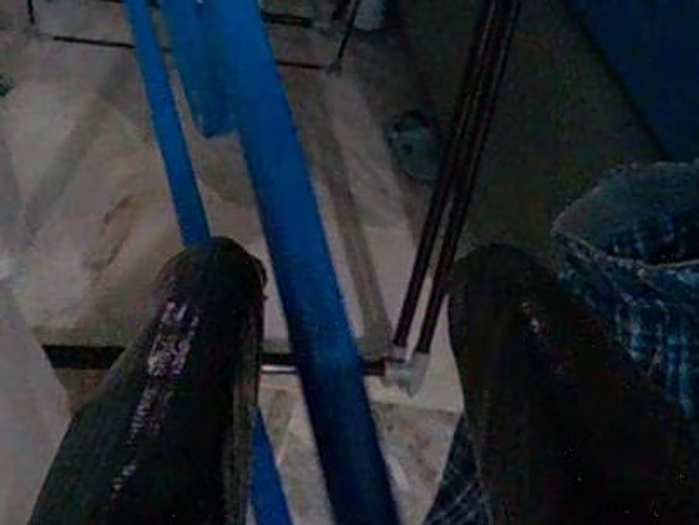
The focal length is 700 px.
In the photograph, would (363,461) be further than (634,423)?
Yes

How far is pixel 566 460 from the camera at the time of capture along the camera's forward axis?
0.216ft

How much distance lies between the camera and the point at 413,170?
1.107 m

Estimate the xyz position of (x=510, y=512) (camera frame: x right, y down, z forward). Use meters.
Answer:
(0.017, 0.026, 0.075)

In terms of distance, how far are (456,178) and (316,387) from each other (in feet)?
2.384

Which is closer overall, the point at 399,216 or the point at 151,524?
the point at 151,524

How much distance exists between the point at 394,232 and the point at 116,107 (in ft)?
1.491

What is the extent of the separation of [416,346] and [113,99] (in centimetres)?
58.9

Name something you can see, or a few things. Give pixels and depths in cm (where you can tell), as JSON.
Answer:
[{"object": "blue hanger", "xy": [270, 201]}, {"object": "marble floor", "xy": [123, 211], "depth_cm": 92.5}, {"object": "black rack", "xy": [477, 97], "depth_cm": 75.9}]

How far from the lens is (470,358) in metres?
0.091

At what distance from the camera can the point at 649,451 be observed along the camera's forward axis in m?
0.065

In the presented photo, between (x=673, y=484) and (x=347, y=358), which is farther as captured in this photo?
(x=347, y=358)

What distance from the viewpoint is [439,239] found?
0.849 metres

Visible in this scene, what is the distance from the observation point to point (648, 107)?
2.162 ft

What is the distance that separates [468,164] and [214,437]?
73.4 cm

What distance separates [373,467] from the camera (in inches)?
3.57

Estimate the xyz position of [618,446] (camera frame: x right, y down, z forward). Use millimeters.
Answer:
(24, 16, 65)

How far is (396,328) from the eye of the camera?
0.923 m
